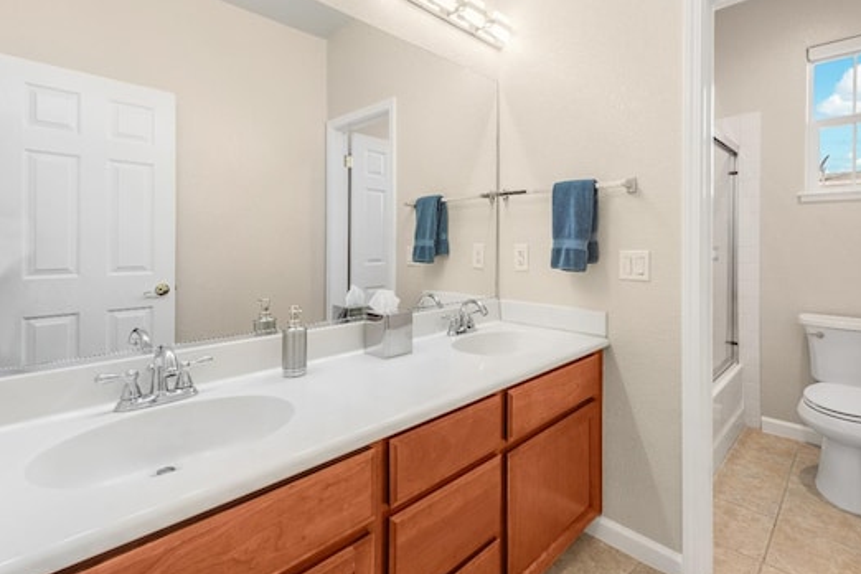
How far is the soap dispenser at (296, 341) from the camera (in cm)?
126.8
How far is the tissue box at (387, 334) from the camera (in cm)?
147.3
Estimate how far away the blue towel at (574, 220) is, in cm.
173.2
